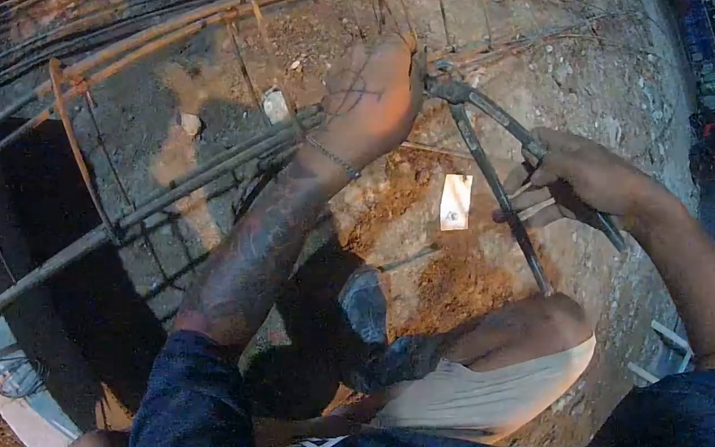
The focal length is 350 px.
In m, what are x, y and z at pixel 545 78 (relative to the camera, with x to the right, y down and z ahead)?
(0.602, -0.428, 0.896)

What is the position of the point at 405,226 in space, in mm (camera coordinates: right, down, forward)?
(92, 6, 665)

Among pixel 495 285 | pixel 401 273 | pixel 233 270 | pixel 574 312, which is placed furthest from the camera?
pixel 495 285

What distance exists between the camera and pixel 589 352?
29.3 centimetres

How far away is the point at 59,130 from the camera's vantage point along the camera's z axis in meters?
0.49

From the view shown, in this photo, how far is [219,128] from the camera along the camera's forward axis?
494 millimetres

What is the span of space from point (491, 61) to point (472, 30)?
9.4cm

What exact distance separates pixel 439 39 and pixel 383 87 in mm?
566

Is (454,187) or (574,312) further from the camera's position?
(454,187)

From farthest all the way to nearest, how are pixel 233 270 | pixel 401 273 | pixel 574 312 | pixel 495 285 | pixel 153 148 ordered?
pixel 495 285 → pixel 401 273 → pixel 153 148 → pixel 574 312 → pixel 233 270

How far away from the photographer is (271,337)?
545mm

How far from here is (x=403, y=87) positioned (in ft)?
0.80

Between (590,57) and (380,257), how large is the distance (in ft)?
4.37

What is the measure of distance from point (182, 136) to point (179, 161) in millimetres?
38

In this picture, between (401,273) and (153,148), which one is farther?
(401,273)

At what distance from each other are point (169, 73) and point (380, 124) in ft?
1.32

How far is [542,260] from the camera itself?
0.89 metres

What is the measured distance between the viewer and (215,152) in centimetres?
50.0

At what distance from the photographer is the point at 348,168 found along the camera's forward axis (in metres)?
0.24

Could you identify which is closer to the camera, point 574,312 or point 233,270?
point 233,270

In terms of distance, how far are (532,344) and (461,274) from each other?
1.384 ft

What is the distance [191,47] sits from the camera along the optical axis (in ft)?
1.49

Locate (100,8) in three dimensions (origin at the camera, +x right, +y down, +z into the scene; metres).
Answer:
(-0.422, -0.339, 0.363)
